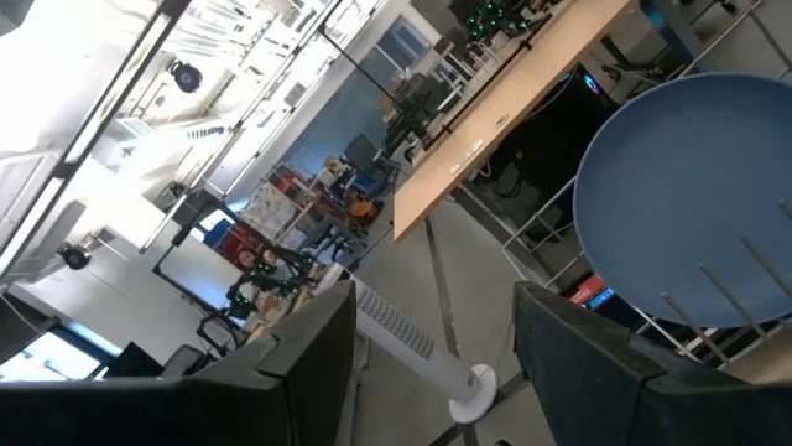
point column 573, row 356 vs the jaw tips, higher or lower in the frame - lower
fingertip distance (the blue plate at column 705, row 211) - 12.0 in
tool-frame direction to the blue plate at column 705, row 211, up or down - down
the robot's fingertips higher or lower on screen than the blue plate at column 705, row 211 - lower
